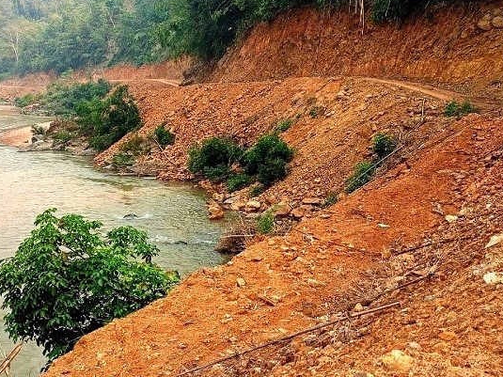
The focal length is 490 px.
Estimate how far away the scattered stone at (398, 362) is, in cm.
356.6
